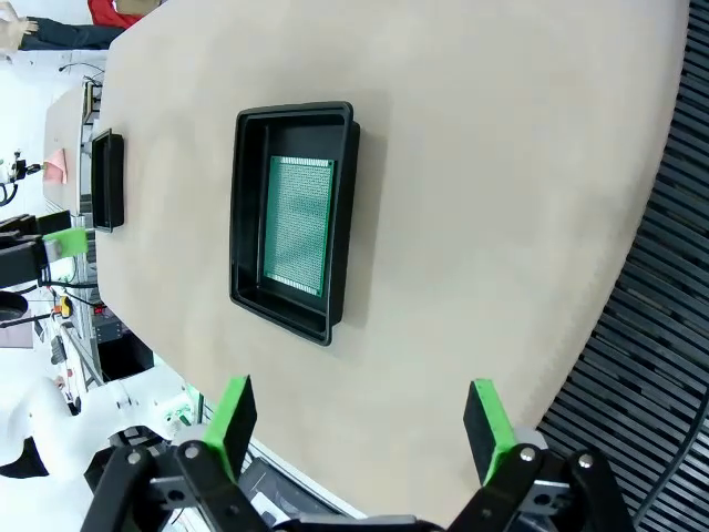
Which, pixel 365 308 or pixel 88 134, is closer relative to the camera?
pixel 365 308

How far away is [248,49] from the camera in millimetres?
366

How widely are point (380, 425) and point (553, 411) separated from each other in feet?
0.523

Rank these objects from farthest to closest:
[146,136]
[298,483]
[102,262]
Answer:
[102,262] → [298,483] → [146,136]

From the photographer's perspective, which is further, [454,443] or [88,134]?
[88,134]

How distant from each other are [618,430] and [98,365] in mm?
2982

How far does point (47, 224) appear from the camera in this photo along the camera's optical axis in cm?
30.9

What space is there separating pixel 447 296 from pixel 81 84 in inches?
71.36

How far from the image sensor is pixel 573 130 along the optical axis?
205 millimetres

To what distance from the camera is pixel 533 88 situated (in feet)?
0.703

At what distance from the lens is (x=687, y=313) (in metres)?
0.161

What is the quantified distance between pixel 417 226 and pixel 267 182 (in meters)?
0.168

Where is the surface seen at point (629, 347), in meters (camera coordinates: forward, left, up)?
(0.185, -0.157, -0.041)

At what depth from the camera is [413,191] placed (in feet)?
0.922

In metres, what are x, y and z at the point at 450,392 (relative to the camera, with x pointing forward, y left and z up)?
(0.286, -0.073, -0.089)

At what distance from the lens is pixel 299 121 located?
0.319 meters

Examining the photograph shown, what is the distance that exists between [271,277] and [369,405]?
0.156 metres

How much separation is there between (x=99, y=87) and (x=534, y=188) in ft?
11.797

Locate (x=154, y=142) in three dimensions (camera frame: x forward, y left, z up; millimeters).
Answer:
(520, 301, 200)

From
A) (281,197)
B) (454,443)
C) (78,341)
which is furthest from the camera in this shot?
(78,341)

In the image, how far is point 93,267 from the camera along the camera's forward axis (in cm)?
158.2

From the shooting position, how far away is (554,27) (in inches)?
7.67

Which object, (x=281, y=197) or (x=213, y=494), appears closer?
(x=213, y=494)
